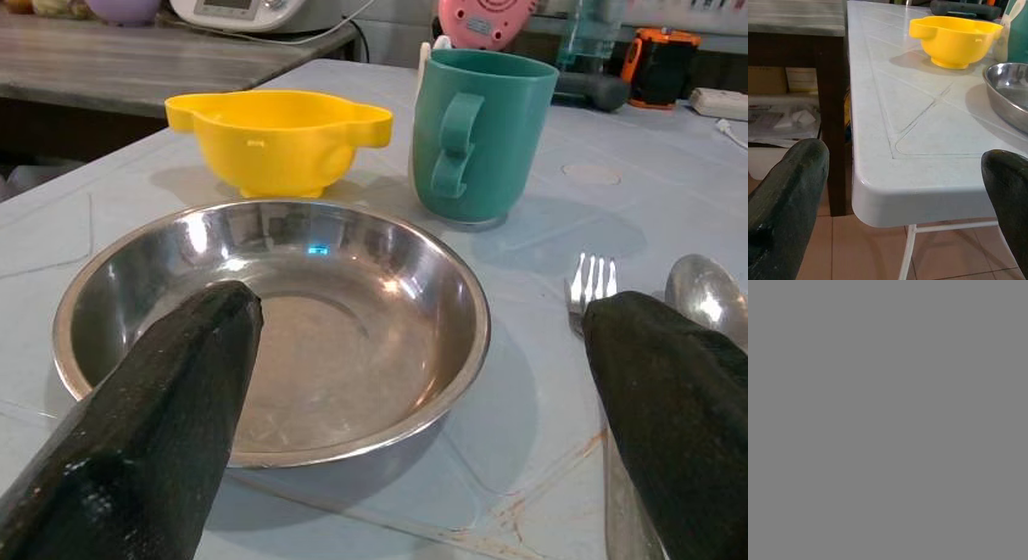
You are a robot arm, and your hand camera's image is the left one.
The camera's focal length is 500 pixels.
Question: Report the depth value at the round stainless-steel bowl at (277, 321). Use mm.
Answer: 223 millimetres.

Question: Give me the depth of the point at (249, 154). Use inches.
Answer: 11.2 inches.

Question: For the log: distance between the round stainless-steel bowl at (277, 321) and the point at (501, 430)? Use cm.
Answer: 10.6 centimetres.

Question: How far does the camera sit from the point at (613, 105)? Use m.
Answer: 0.599 metres.

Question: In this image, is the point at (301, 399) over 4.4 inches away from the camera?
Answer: Yes.

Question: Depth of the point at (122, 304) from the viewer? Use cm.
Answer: 20.3 centimetres.

